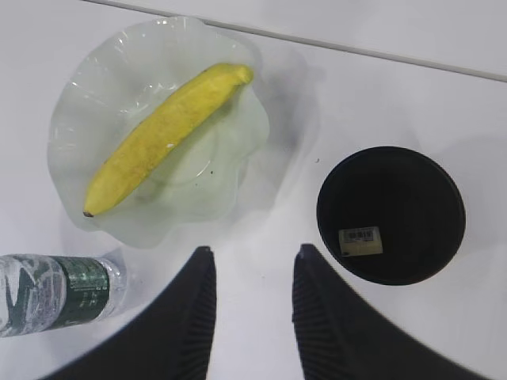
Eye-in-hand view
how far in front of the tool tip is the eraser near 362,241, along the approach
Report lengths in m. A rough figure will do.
0.16 meters.
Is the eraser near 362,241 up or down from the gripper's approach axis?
Down.
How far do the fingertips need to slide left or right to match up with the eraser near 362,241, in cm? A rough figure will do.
Right 9 centimeters.
